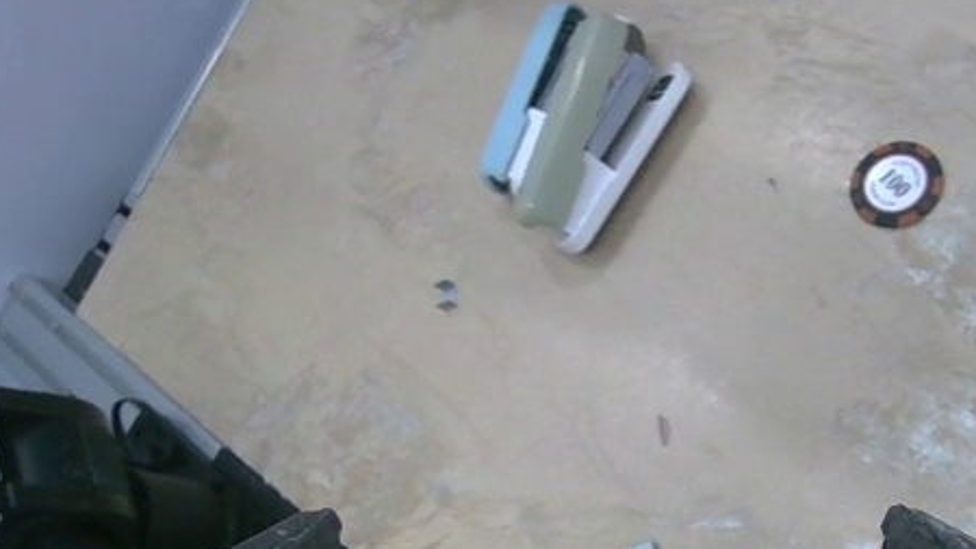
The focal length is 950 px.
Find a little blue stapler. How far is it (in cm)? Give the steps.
Pixel: (586, 109)
Opposite edges: (516, 211), (632, 27)
Apparent span = sqrt((632 - 516)^2 + (211 - 27)^2) = 218 px
Actual span ≈ 10.1 cm
Depth = focal length * actual span / apparent span = 950 * 10.1 / 218 = 44.0 cm
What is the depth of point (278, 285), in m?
0.57
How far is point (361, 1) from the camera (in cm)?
59.1
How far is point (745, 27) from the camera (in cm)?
46.4
